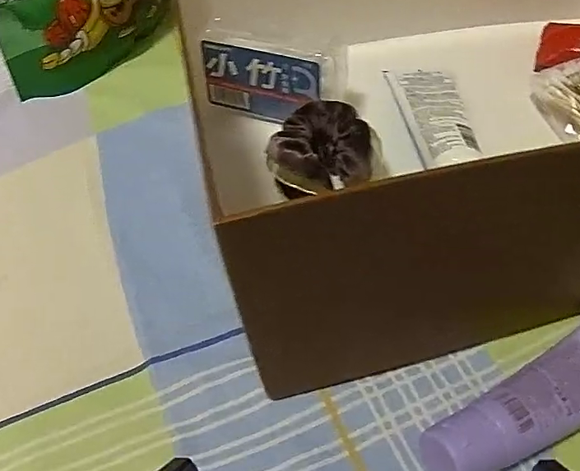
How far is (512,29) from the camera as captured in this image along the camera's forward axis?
1.360 feet

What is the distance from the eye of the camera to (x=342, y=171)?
30.4 cm

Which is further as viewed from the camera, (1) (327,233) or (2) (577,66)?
(2) (577,66)

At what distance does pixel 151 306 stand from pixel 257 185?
89mm

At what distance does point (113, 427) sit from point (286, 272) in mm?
125

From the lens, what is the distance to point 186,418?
0.25m

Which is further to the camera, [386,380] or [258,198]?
[258,198]

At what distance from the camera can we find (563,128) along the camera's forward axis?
0.34 meters

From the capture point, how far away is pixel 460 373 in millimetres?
253

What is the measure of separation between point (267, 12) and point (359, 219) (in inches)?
9.69

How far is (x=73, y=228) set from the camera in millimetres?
329

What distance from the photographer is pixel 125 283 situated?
30.1 cm

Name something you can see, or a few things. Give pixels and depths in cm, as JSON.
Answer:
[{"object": "purple tube", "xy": [531, 408], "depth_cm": 21.4}, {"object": "white tube", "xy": [436, 117], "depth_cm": 32.7}, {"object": "dark scrunchie", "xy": [325, 152], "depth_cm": 30.4}, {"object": "brown box", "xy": [461, 239], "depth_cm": 19.4}]

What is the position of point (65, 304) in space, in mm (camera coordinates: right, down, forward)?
(-115, 32, 297)

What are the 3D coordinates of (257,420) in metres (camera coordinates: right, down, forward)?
(-0.015, 0.077, 0.249)

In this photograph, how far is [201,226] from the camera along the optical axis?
319 mm

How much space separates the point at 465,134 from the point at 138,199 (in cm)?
18.1

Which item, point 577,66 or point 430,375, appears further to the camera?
point 577,66
